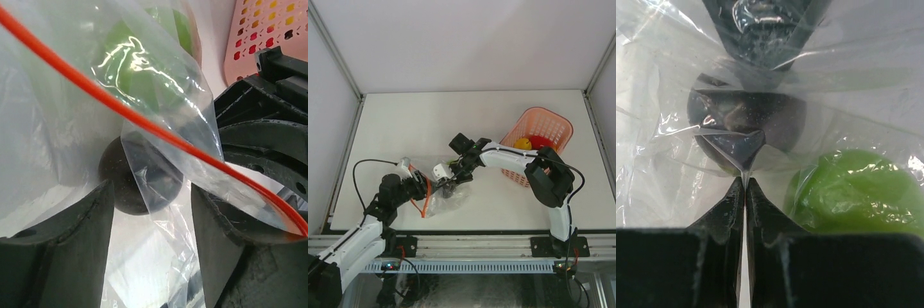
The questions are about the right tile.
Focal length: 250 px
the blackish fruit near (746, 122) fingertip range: 0.04 meters
